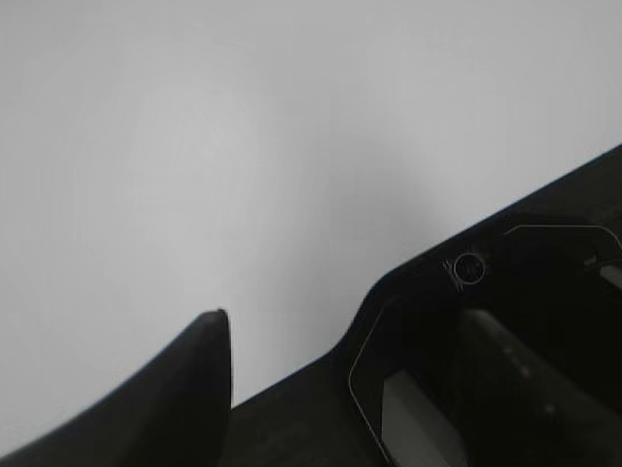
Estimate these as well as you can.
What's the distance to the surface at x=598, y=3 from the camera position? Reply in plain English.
Estimated at 33.9 cm.
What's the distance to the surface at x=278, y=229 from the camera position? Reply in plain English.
Estimated at 33.6 cm.
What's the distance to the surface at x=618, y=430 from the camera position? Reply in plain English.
Estimated at 7.6 cm.
